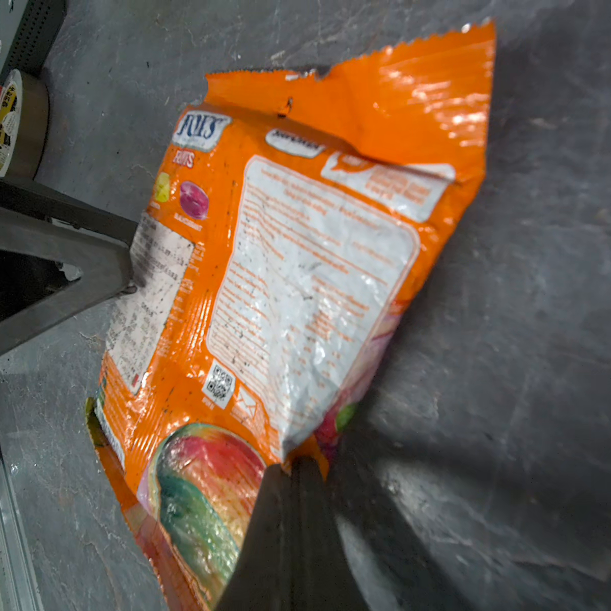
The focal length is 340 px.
Prompt: How much length does the orange bag have?
A. 177 mm B. 589 mm C. 97 mm D. 323 mm
Response: A. 177 mm

Prompt: Please determine how far apart the orange bag at pixel [320, 181] and the tape roll at pixel [18, 126] are.
A. 595 mm B. 332 mm
Response: B. 332 mm

